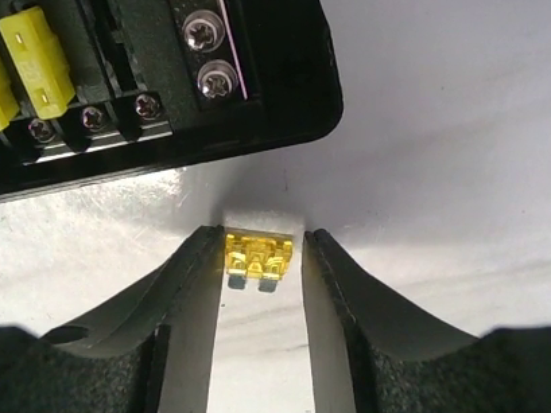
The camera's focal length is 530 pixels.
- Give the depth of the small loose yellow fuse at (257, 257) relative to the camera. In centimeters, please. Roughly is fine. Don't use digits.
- fifteen centimetres
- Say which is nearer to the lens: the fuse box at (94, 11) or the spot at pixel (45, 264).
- the fuse box at (94, 11)
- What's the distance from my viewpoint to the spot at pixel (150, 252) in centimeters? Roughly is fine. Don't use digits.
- fifteen centimetres
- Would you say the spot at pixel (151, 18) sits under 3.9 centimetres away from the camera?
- no
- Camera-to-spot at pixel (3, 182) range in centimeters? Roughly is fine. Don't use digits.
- eleven centimetres
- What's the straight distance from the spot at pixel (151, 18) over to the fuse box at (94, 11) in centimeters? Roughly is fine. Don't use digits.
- one centimetre
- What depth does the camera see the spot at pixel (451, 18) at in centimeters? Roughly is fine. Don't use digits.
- twelve centimetres
